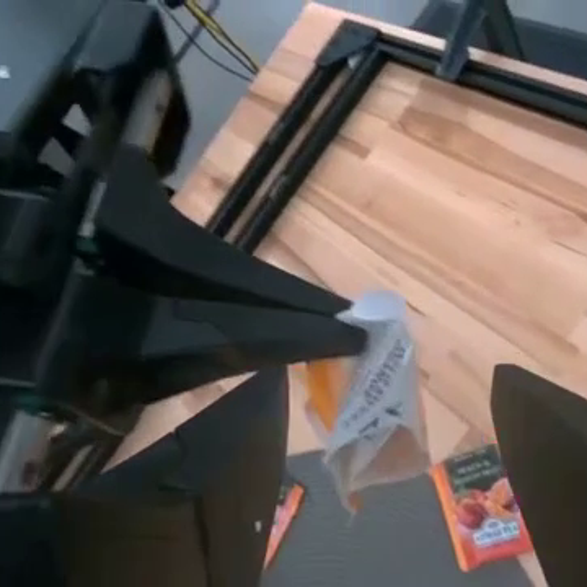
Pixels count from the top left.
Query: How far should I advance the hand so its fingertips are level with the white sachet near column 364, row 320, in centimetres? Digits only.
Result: 3.5
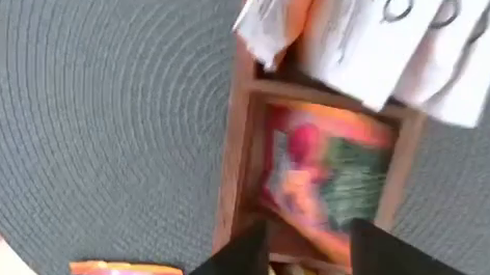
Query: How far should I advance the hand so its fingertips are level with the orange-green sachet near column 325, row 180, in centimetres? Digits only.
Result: 4.8
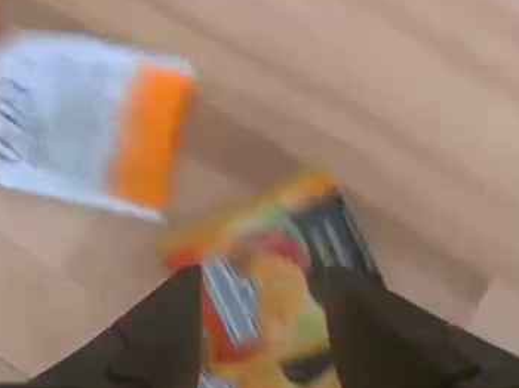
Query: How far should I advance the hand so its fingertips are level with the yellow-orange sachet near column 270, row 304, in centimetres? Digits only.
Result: 6.5
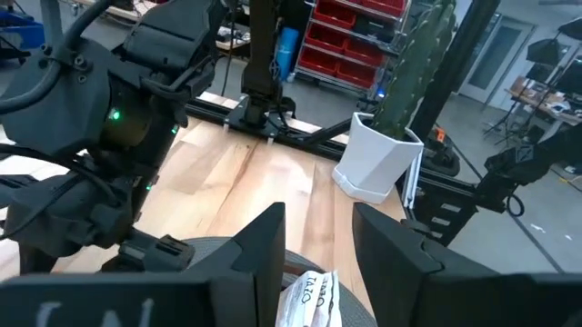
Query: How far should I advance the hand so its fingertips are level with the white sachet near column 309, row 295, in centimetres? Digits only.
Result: 12.0
